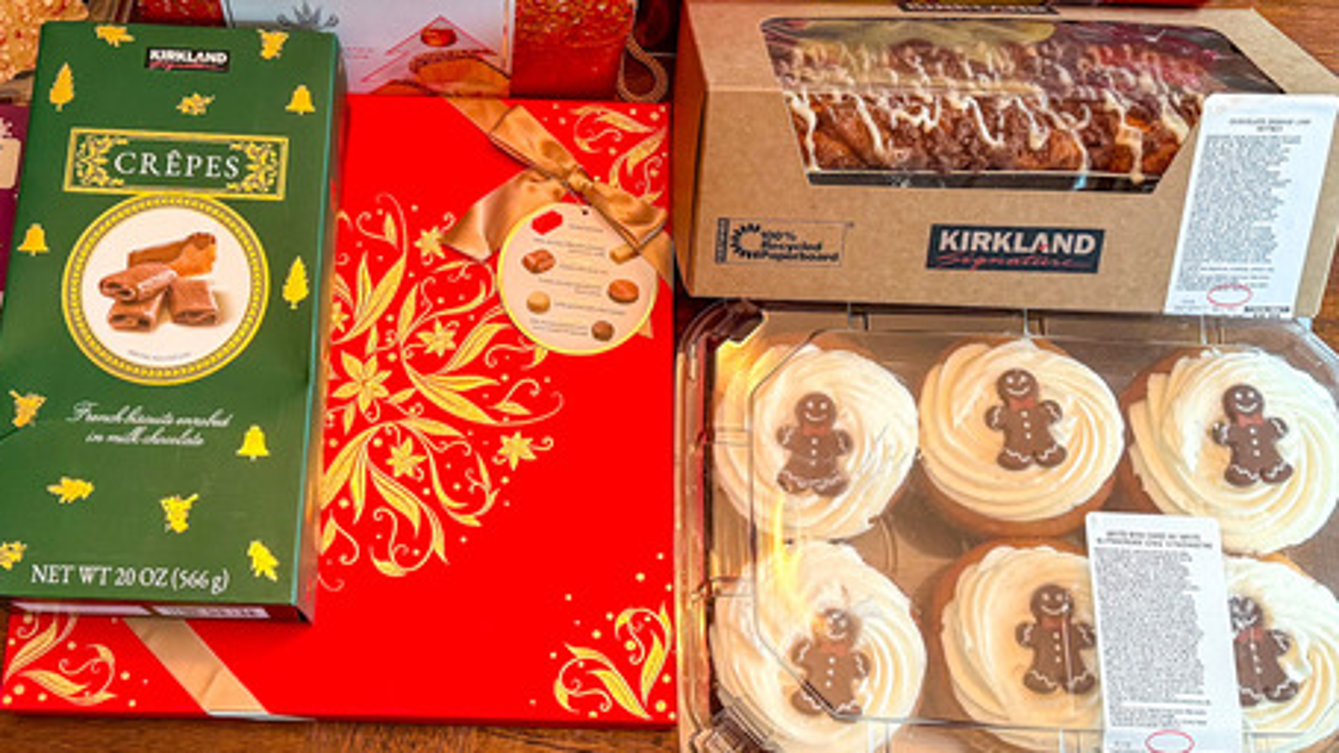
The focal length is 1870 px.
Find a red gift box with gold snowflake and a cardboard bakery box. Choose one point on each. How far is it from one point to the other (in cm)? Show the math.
Red gift box with gold snowflake: at (457, 451), depth ≈ 81.3 cm
Cardboard bakery box: at (1010, 157), depth ≈ 77.3 cm
Difference in the image plane ≈ 26.2 cm
Depth difference = 81.3 − 77.3 = 4.0 cm
Total distance = √(difference in the image plane² + depth difference²) = √(26.2² + 4.0²) = 26.5 cm
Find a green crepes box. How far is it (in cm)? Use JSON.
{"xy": [163, 325], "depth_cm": 76.8}
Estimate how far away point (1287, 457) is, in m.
0.78
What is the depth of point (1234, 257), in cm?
77.9
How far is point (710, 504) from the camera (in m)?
0.80
